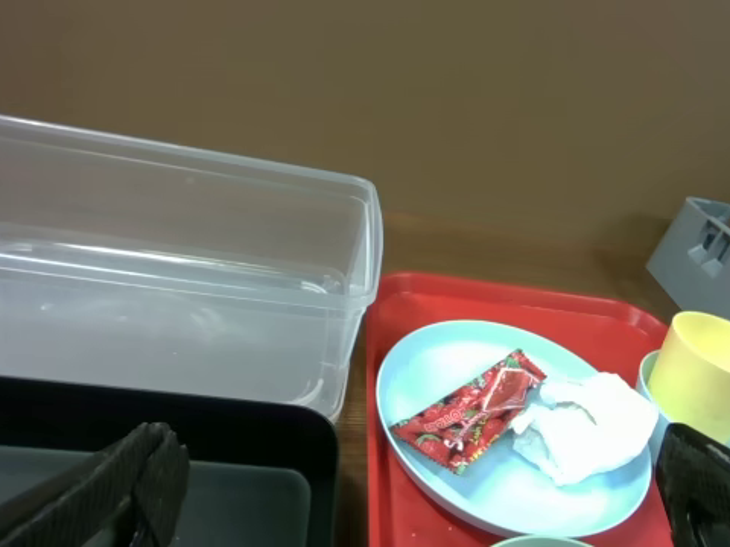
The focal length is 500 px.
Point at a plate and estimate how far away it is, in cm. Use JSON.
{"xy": [438, 357], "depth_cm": 38.3}
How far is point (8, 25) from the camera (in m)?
0.481
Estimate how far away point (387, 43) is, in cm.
52.6
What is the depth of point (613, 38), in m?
0.546
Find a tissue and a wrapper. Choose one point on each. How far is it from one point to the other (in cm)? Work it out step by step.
Tissue: at (589, 426), depth ≈ 30.7 cm
Wrapper: at (470, 411), depth ≈ 32.5 cm
Offset in the image plane ≈ 7.3 cm
Depth offset = 32.5 - 30.7 = 1.8 cm
Distance = √(offset in the image plane² + depth offset²) = √(7.3² + 1.8²) = 7.5 cm
